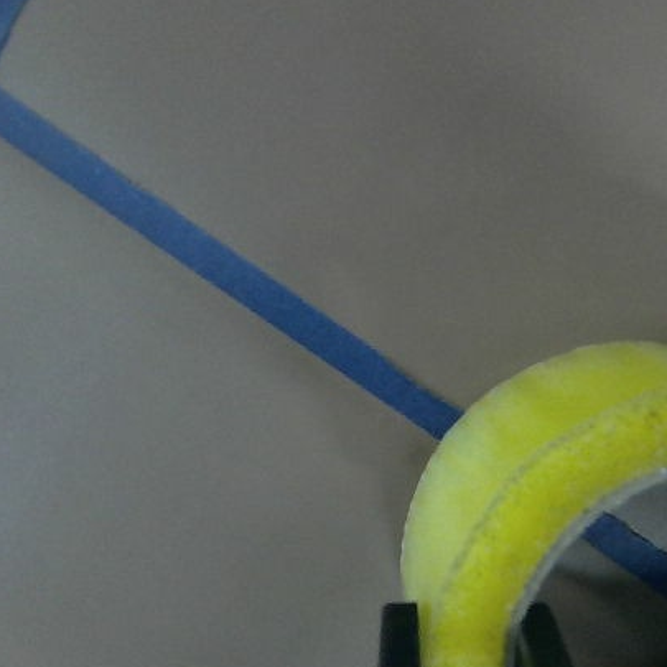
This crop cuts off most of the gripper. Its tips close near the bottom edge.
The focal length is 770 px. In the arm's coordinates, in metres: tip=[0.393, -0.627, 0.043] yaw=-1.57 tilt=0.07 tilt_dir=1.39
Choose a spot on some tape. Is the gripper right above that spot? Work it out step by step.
Tape: pixel (600, 424)
Going straight down, the gripper lands at: (464, 651)
Gap right in the picture ≈ 0.024 m
Gap up in the picture ≈ 0.050 m
Picture right, in the arm's axes = (cos(yaw), sin(yaw)) = (cos(-1.57), sin(-1.57)) = (0.001, -1.000)
Picture up, in the arm's axes = (-sin(yaw), cos(yaw)) = (1.000, 0.001)
Move = gap right × picture right + gap up × picture up = 0.024 × (0.001, -1.000) + 0.050 × (1.000, 0.001) = (0.050, -0.024) m
Goal = tip + move = (0.393, -0.627) + (0.050, -0.024) = (0.443, -0.651) m
Length of the move = √(0.050² + (-0.024)²) = 0.055 m
Lined up (within 0.02 m)? 0.055 ≥ 0.02, so no
